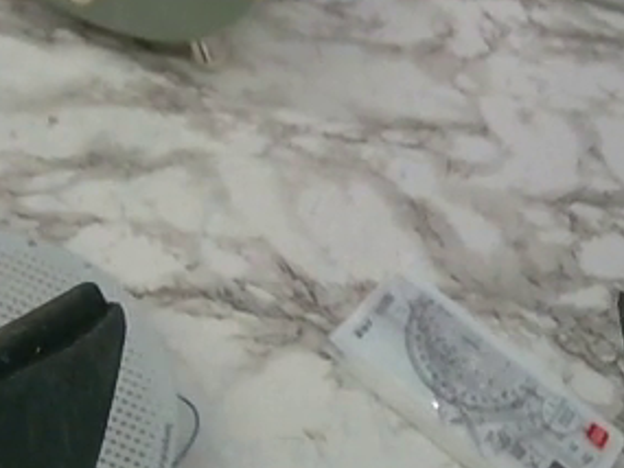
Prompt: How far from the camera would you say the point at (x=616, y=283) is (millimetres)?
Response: 573 mm

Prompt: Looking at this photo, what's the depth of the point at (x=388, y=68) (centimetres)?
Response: 64.7 cm

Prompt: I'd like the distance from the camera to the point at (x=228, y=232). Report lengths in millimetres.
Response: 543 mm

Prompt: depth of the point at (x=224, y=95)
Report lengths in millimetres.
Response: 604 mm

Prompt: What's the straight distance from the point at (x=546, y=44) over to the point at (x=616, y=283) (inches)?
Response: 9.1 in

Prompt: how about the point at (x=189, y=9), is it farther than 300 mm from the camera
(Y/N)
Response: Y

